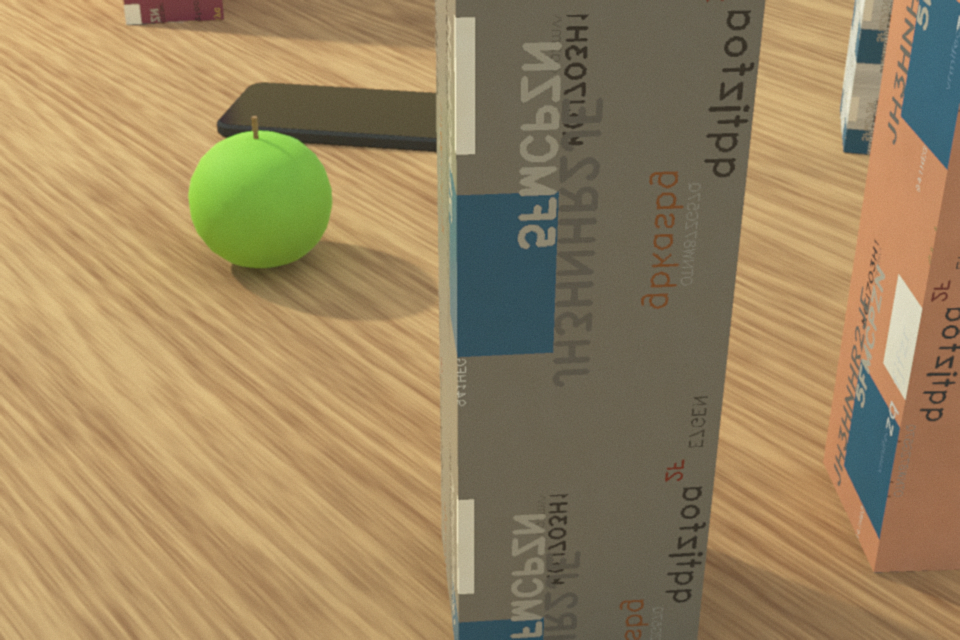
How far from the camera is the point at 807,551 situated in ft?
1.508

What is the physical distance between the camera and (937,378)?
1.356ft

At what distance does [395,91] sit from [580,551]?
0.479m

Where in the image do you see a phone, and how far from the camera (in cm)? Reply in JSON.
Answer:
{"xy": [336, 115], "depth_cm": 78.2}

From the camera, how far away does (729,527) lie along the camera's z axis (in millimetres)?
471

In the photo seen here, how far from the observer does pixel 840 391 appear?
1.575ft

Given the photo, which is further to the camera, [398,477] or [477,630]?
[398,477]

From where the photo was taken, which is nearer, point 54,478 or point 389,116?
point 54,478

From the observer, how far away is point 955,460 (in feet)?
1.407

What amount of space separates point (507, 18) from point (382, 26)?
0.659 m

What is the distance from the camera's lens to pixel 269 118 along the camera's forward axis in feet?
2.551

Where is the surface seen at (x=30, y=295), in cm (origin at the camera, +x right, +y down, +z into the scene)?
(-19.9, -1.1, 61.2)

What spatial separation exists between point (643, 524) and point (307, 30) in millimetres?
634

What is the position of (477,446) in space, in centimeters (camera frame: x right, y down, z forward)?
(-0.1, 3.4, 36.7)

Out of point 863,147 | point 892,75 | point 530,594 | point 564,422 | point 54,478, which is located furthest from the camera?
point 863,147

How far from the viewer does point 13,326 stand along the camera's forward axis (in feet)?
1.930

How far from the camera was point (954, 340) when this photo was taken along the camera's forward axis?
0.407m

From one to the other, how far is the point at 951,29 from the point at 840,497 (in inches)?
6.97
